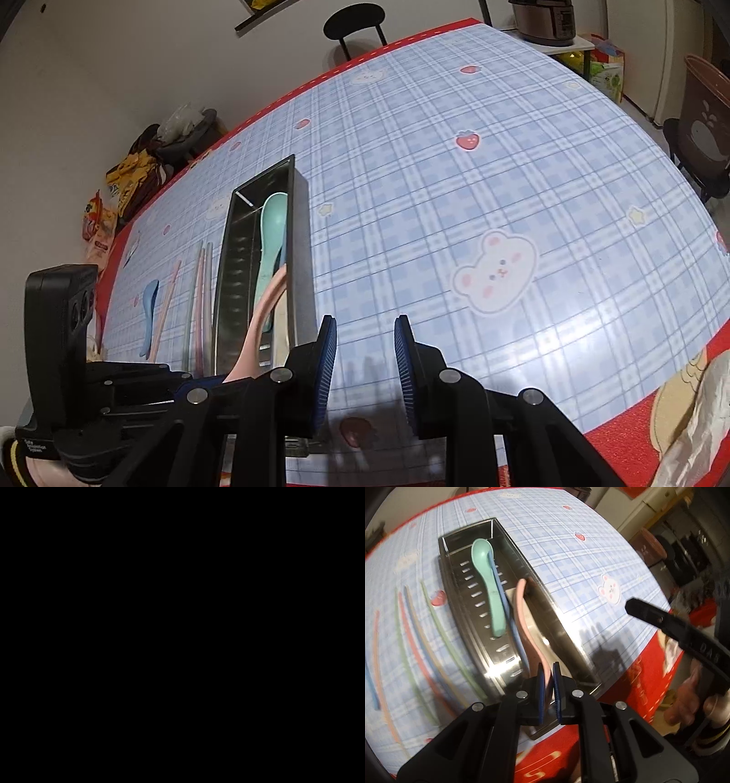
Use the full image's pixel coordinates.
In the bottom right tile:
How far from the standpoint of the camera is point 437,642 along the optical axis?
0.438 ft

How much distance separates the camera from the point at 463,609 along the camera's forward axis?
0.392 feet

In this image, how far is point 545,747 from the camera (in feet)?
0.457

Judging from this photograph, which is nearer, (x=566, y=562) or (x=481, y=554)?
(x=481, y=554)

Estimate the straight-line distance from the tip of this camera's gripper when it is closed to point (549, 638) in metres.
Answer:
0.049

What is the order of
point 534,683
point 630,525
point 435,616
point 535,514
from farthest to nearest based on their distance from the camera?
point 630,525
point 535,514
point 435,616
point 534,683

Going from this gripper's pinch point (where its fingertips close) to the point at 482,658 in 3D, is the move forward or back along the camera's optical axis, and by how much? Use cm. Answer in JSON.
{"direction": "back", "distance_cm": 1.9}

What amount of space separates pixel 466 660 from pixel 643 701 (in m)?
0.297

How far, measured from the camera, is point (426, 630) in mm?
131

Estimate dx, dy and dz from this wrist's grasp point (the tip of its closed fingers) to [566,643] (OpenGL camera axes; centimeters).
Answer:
(2.0, 2.4, -2.2)

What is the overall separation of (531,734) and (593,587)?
22.4cm

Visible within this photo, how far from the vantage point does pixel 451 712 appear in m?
0.118

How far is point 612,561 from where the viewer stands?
0.848ft

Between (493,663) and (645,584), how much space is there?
372 millimetres

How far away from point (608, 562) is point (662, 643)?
0.227 m

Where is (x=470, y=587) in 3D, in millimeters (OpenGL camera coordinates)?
(-103, 61, -161)

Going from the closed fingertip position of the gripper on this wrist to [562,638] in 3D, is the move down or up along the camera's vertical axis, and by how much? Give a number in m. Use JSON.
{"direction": "up", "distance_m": 0.029}

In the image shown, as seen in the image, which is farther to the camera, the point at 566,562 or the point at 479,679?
the point at 566,562

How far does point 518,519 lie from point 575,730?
0.390 meters

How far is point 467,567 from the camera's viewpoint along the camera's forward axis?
16.5 cm

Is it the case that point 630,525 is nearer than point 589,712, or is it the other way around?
point 589,712

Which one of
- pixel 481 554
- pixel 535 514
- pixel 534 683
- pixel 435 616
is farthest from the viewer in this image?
pixel 535 514

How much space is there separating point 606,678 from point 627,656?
0.058 metres

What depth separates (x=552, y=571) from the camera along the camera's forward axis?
202 mm

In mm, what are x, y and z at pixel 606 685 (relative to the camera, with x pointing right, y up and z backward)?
(87, -77, -183)

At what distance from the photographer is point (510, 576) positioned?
0.589ft

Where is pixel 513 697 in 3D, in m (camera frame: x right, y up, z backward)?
(-0.020, -0.038, -0.075)
